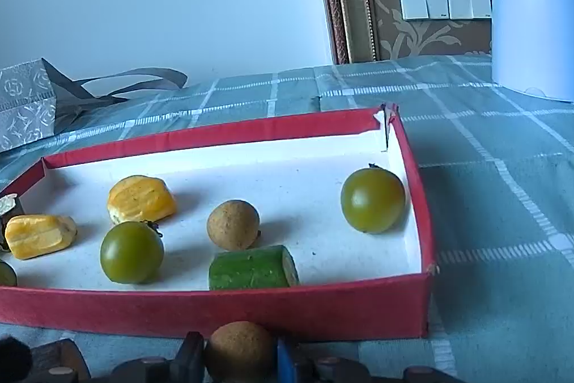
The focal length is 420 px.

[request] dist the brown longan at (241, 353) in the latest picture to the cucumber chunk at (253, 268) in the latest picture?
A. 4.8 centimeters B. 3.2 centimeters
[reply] A.
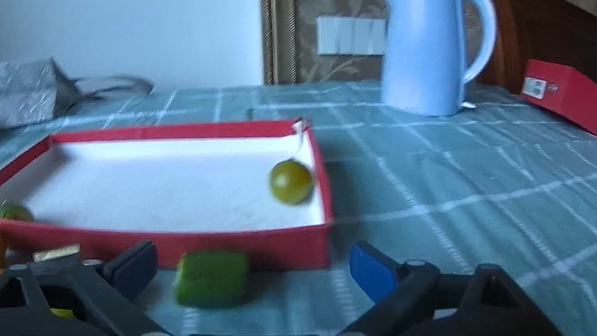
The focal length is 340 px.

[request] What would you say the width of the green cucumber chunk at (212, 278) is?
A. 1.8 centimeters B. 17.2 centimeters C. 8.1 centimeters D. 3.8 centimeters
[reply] D.
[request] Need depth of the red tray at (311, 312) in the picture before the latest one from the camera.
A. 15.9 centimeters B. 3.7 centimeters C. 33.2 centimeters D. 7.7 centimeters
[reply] A.
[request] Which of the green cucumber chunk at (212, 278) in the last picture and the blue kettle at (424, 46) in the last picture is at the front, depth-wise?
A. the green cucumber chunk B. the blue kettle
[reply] A.
